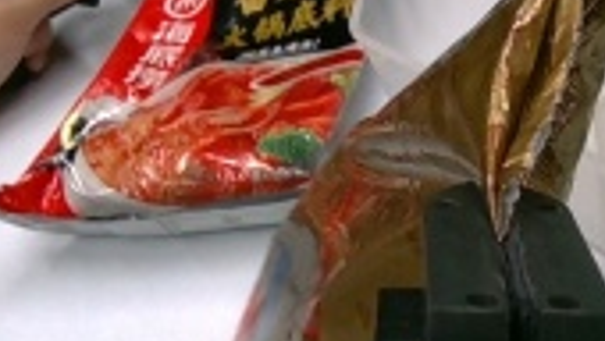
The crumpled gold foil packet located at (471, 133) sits 116 millimetres from the camera.
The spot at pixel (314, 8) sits 378 millimetres from the camera.
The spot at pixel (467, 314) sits 78 millimetres from the camera.
